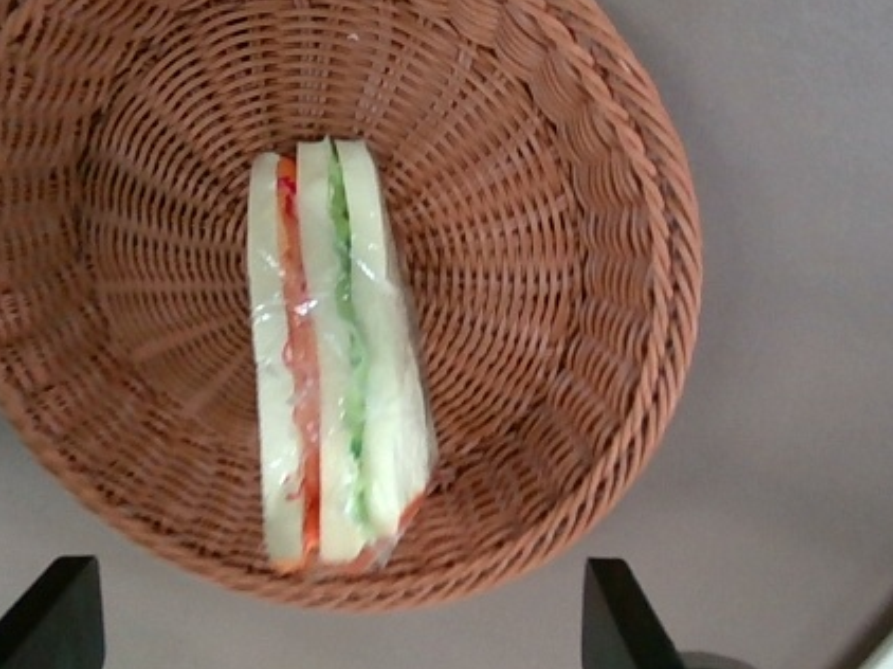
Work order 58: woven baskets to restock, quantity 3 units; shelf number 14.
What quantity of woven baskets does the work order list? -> 3 units
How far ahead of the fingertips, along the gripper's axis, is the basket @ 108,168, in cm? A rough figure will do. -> About 20 centimetres.
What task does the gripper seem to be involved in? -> Picking or placing food
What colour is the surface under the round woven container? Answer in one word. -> Grey
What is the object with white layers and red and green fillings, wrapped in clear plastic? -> A wrapped sandwich
